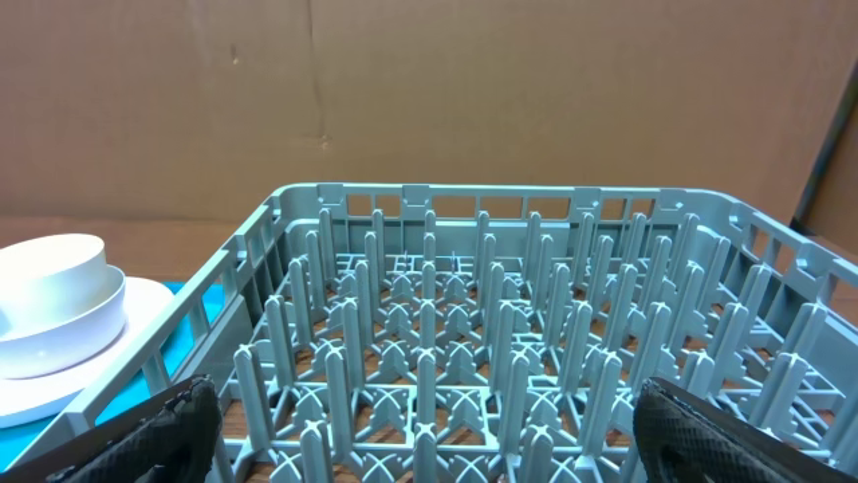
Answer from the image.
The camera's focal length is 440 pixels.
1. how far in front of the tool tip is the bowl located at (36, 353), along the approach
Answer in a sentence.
The approach depth from the fingertips to the bowl located at (36, 353) is about 186mm.
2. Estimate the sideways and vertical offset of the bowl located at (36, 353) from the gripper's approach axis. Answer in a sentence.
To line the gripper up with the bowl located at (36, 353) in its own frame, it should move 294mm left and 142mm down.
